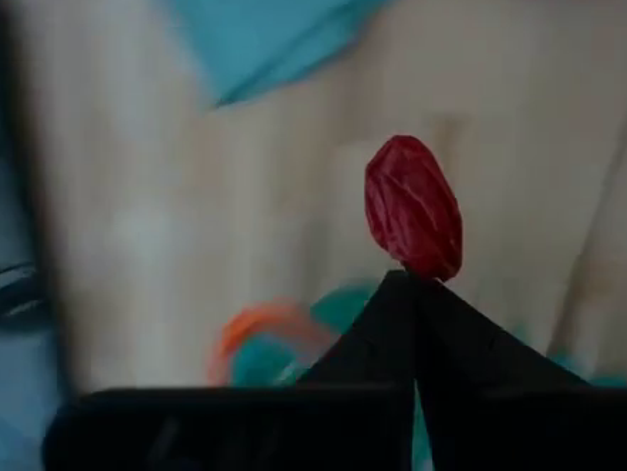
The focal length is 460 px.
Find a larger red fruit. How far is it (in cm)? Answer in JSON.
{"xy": [410, 199], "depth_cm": 10.7}
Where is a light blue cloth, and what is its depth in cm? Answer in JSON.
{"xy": [270, 13], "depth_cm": 23.4}
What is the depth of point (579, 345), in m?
0.24
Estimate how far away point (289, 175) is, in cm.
27.7
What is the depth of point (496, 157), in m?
0.23
